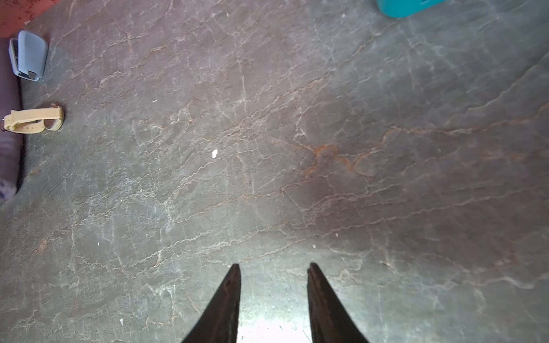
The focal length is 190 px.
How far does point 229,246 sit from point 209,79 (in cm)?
14.7

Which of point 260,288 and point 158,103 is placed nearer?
point 260,288

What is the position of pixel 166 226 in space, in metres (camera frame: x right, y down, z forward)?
(-0.101, 0.054, 0.185)

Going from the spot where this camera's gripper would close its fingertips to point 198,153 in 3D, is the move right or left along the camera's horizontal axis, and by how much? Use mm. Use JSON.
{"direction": "left", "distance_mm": 68}

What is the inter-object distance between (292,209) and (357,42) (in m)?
0.128

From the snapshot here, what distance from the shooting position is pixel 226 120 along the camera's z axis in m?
0.177

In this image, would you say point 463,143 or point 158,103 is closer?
point 463,143

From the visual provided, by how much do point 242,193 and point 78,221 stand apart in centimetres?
21.7

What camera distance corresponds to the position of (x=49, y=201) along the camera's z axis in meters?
0.251

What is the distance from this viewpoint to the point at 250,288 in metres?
0.151

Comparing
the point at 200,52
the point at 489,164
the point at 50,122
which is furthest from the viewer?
the point at 50,122

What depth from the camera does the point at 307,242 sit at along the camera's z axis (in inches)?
5.56

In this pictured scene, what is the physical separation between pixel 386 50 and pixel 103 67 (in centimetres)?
31.8

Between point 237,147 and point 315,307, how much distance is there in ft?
0.408

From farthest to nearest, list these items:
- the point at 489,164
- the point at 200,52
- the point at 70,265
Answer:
the point at 70,265 → the point at 200,52 → the point at 489,164

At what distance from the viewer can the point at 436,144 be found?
0.402 ft

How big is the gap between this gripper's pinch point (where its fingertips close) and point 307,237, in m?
0.055

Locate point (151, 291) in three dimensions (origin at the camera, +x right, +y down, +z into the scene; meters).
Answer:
(-0.113, 0.110, 0.182)

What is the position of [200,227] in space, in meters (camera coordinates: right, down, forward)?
(-0.064, 0.051, 0.172)

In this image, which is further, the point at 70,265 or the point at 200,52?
the point at 70,265

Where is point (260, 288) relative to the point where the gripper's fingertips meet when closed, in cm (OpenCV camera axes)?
(-0.7, 3.7, 5.4)

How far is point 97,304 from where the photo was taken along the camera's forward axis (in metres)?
0.203

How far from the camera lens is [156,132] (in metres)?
0.203

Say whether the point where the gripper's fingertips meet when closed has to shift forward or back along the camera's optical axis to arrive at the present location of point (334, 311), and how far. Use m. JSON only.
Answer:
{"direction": "back", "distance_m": 0.029}

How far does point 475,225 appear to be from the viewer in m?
0.112

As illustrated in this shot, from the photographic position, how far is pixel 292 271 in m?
0.142

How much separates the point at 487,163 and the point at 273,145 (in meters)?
0.135
